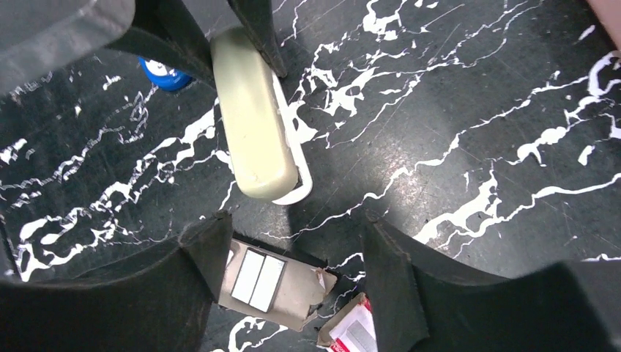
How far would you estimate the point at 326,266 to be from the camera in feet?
0.647

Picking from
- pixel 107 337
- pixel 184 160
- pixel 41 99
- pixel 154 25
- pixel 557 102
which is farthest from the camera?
pixel 41 99

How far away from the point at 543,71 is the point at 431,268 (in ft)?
0.550

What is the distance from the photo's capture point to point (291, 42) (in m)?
0.210

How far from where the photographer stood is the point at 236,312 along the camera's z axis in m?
0.206

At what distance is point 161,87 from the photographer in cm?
22.0

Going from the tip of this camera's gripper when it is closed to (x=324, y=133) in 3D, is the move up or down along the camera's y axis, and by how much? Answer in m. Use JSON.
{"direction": "up", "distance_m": 0.046}

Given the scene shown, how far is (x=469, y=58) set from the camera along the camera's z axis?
0.617 feet

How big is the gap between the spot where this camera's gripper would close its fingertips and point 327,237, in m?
0.055

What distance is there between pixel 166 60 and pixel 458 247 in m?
0.185

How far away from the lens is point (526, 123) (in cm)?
18.0

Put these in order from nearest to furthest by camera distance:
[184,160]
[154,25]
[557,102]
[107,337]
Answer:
[107,337] → [154,25] → [557,102] → [184,160]

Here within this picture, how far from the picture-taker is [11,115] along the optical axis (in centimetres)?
25.1

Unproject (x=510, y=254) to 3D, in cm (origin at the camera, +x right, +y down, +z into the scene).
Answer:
(11.3, 4.3, 17.7)

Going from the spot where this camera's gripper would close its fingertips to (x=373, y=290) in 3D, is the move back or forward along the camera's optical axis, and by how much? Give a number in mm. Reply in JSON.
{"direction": "back", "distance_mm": 30}

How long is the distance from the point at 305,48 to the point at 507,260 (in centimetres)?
17.7

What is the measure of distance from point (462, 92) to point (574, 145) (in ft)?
0.218

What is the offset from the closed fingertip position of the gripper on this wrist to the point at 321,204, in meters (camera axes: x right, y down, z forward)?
(0.014, -0.002, 0.051)

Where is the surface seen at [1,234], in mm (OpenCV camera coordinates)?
(-242, 43, 246)

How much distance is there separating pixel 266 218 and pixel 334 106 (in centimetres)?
8.4

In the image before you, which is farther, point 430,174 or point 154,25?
point 430,174

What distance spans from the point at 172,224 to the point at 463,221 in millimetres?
188

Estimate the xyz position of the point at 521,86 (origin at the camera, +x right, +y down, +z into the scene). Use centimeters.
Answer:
(12.1, -5.3, 18.2)

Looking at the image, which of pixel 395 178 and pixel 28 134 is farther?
pixel 28 134

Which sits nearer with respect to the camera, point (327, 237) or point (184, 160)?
point (327, 237)

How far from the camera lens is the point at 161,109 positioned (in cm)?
22.6

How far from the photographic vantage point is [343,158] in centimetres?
19.9
